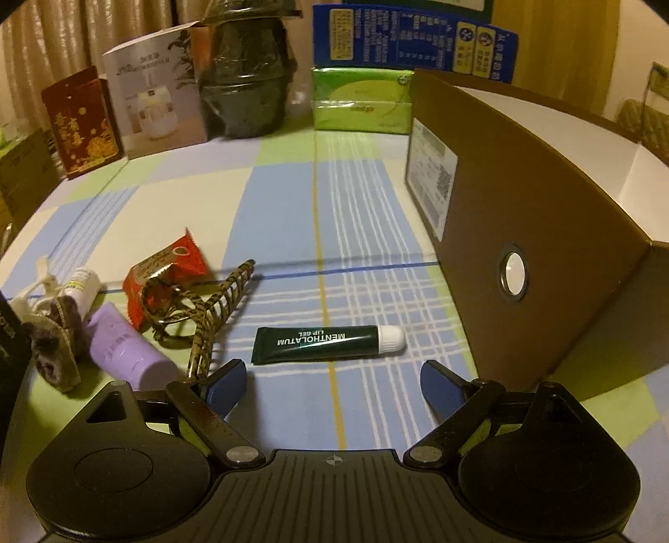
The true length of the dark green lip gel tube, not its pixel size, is 8.1 cm.
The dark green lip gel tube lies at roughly 15.9 cm from the camera.
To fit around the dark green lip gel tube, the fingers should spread 1.7 cm.
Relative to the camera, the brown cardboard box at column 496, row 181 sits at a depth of 12.3 cm.
